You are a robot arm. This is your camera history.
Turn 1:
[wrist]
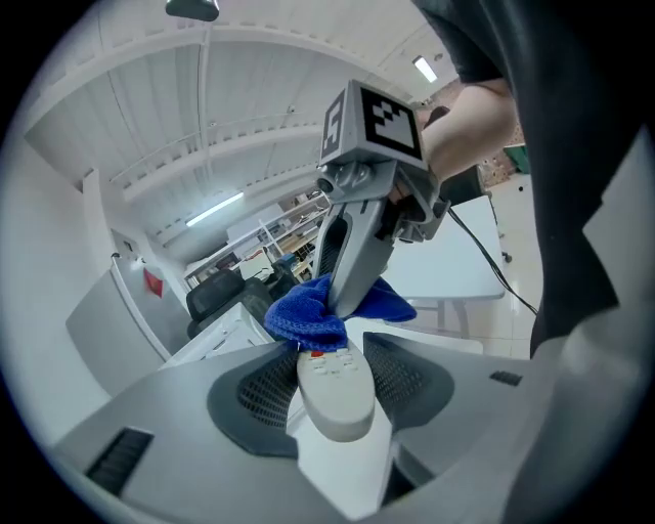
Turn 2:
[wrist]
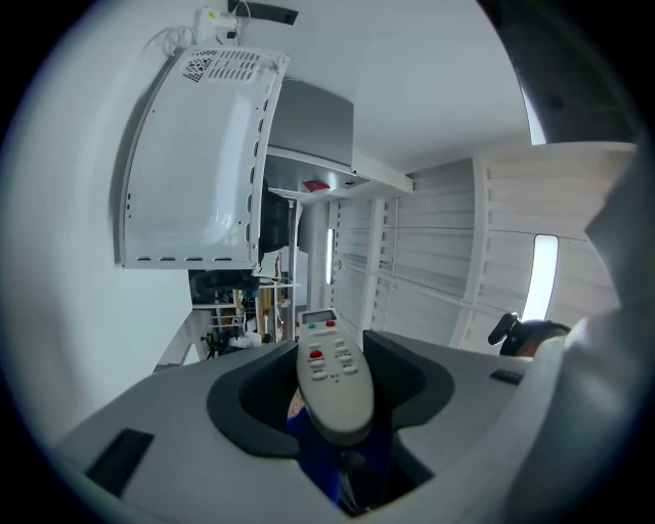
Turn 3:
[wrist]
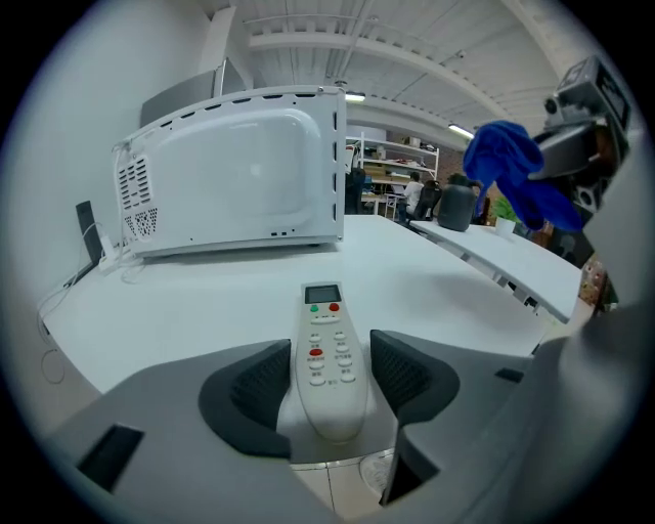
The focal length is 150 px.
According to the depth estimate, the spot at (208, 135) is 0.4 feet from the camera.
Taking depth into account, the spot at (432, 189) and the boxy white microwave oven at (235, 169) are 9.8 feet apart.
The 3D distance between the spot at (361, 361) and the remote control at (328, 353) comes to 0.1 feet.
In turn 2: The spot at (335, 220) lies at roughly 12.4 feet from the camera.
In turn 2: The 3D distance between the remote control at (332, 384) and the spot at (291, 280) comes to 12.3 feet.
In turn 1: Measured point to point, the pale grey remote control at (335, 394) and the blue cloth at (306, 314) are 0.2 feet apart.
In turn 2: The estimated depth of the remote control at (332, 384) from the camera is 0.2 feet.
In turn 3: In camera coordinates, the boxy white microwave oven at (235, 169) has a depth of 0.6 feet.
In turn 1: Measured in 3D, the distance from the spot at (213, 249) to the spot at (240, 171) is 7.1 feet.
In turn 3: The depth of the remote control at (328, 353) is 0.3 feet.
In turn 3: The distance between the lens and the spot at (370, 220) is 1.7 feet.
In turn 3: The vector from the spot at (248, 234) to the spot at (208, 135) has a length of 0.5 feet.
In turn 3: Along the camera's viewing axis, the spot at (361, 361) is 0.3 feet out.
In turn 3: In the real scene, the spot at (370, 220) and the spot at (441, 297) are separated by 1.3 feet, point to point.
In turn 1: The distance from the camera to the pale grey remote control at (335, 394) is 0.2 feet.
